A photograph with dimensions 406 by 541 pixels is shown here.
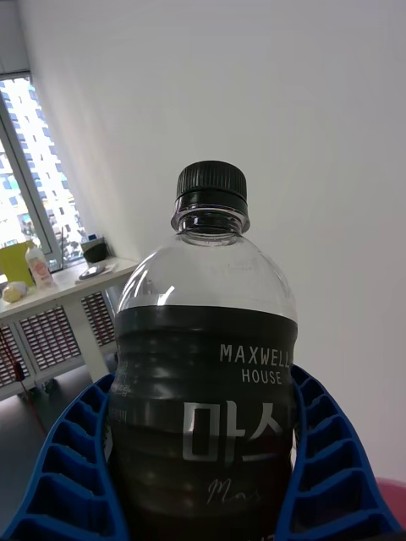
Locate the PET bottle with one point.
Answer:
(207, 279)

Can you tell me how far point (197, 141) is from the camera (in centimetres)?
60.5

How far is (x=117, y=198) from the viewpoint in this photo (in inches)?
53.96

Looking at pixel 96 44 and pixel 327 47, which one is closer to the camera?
pixel 327 47

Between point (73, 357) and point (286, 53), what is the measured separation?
132.13 inches

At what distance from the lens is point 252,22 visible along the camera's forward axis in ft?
1.279

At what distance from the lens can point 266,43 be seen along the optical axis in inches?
14.95

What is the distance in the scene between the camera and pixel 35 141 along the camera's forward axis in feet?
9.712

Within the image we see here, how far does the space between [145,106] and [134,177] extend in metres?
0.293

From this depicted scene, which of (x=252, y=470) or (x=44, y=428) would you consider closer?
(x=252, y=470)

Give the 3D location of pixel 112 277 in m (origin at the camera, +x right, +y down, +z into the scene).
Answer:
(-0.353, 0.019, 1.349)

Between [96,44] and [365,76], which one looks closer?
[365,76]

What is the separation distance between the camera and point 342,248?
1.237 ft

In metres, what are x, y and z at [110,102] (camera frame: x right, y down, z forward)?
(-0.274, -0.524, 1.013)

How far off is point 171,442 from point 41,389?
3544 millimetres

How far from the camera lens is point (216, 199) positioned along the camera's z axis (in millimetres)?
122

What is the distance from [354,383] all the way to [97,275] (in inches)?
44.26

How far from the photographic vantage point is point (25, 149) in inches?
116.35
